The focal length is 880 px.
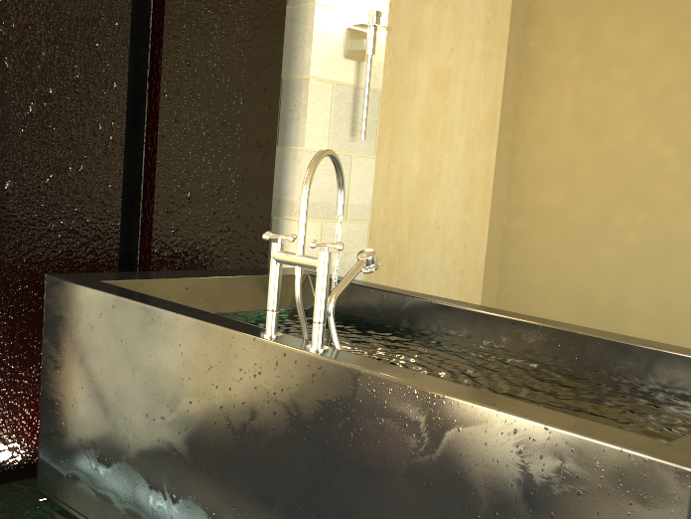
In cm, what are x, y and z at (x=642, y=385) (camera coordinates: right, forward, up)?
(84, 243, -35)

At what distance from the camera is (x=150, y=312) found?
242 centimetres

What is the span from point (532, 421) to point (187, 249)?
2.22 metres

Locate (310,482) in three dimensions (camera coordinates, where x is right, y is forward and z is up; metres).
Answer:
(-0.08, 1.98, -0.50)

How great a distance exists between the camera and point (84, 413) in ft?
8.78

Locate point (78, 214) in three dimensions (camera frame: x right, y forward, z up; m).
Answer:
(-0.95, 3.19, 0.16)

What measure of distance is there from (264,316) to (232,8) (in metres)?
1.30

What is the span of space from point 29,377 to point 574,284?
3.29m

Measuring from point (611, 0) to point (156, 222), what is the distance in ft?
10.2

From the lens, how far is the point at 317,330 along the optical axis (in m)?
2.00

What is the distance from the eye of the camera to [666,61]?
4.84 meters

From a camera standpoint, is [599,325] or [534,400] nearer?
[534,400]

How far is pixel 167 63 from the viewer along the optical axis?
3366 millimetres

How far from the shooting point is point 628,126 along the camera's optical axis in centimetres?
500

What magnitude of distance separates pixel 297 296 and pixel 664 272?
3.38m

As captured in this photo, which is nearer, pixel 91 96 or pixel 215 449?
pixel 215 449

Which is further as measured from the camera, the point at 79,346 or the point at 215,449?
the point at 79,346

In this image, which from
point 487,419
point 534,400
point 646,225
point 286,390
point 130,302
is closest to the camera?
point 487,419

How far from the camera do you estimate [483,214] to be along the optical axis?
5.43 meters

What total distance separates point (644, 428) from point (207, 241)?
82.4 inches

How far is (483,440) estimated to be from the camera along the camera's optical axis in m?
1.63

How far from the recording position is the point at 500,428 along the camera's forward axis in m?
1.61

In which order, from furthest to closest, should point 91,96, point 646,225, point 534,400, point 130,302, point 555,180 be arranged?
1. point 555,180
2. point 646,225
3. point 91,96
4. point 130,302
5. point 534,400
